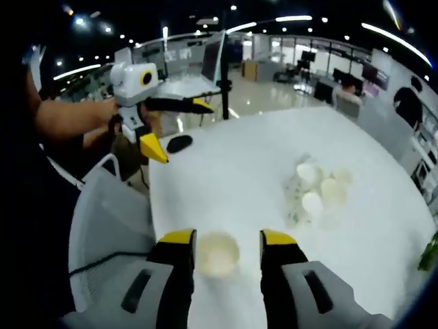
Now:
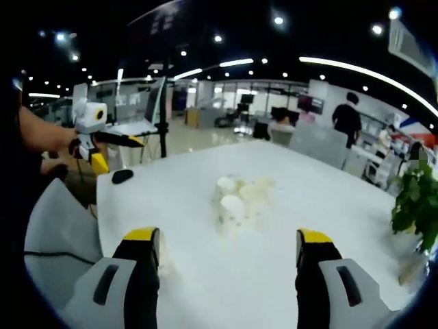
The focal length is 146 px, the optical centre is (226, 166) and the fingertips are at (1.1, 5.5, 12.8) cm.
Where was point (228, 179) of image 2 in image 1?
[307, 166]
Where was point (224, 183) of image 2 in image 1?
[304, 172]
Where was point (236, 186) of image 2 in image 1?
[316, 179]
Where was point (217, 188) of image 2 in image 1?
[295, 177]
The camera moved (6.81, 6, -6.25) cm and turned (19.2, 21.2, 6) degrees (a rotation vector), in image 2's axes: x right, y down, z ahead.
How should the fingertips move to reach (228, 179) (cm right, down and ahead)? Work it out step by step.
Same point in image 1: (307, 166)
Lens distortion: large, but it has little effect on this depth
Without the rotation = (307, 166) rotated by (-19.2, -21.2, -6) degrees = (250, 209)
Shift in y = 209 - 179 = 30 px
Pixels from centre = 209 - 166 = 43 px
Depth = (focal length · move down - pixels from centre · move ahead) / shift = (146 · 6 - 43 · (-6.25)) / 30 = (876 - (-268.75)) / 30 = 1144.75 / 30 = 38.2 cm
Right of the camera = (x - centre x) · depth / focal length = (228 - 226) · 38.2 / 146 = 0.5 cm
Down from the camera = (y - centre y) · depth / focal length = (179 - 166) · 38.2 / 146 = 3.4 cm
Offset = (right, down, depth) - fingertips = (0.5, 3.4, 38.2) - (1.1, 5.5, 12.8) = (-0.6, -2.1, 25.4) cm
Between the fingers? no
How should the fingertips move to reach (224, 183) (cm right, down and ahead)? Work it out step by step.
Same point in image 1: (304, 172)
Lens distortion: small
Without the rotation = (304, 172) rotated by (-19.2, -21.2, -6) degrees = (249, 215)
Shift in y = 215 - 183 = 32 px
Pixels from centre = 215 - 166 = 49 px
Depth = (focal length · move down - pixels from centre · move ahead) / shift = (146 · 6 - 49 · (-6.25)) / 32 = (876 - (-306.25)) / 32 = 1182.25 / 32 = 36.9 cm
Right of the camera = (x - centre x) · depth / focal length = (224 - 226) · 36.9 / 146 = -0.5 cm
Down from the camera = (y - centre y) · depth / focal length = (183 - 166) · 36.9 / 146 = 4.3 cm
Offset = (right, down, depth) - fingertips = (-0.5, 4.3, 36.9) - (1.1, 5.5, 12.8) = (-1.6, -1.2, 24.1) cm
Between the fingers? no
